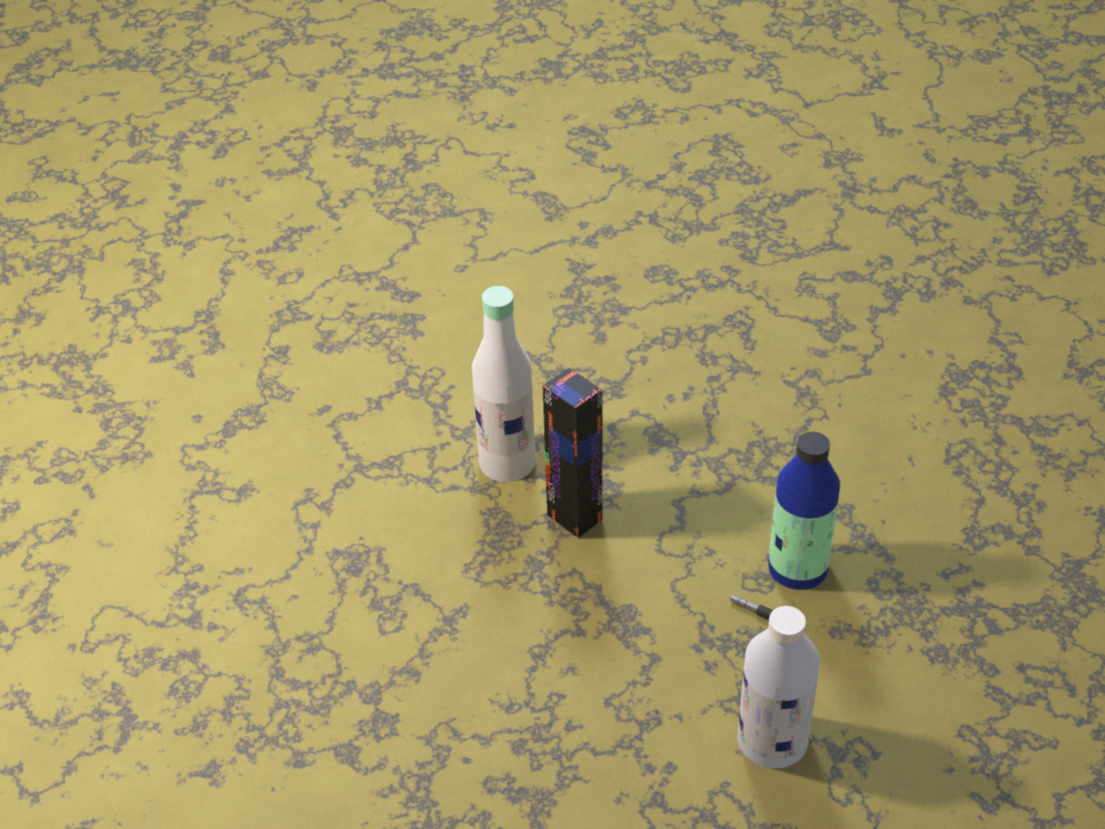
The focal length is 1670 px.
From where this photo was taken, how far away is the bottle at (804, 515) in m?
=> Around 1.57 m.
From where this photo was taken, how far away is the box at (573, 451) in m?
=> Around 1.61 m.
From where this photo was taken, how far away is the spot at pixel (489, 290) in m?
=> Around 1.62 m.
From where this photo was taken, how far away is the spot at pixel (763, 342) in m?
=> Around 1.90 m.
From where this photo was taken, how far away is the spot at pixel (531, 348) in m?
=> Around 1.90 m.
